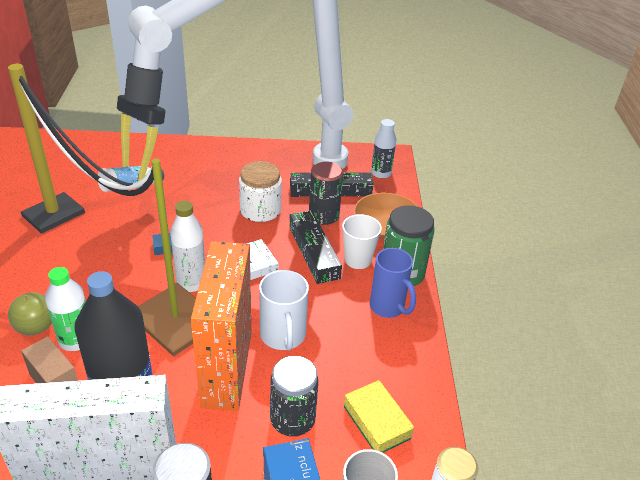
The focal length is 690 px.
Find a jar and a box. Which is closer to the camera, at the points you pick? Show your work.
Jar: pixel (293, 396), depth ~ 99.8 cm
Box: pixel (261, 260), depth ~ 133.0 cm
Depths: 99.8 < 133.0
Closer to the camera: jar
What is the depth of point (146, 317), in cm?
121.3
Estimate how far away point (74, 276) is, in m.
1.301
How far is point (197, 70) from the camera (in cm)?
329.6
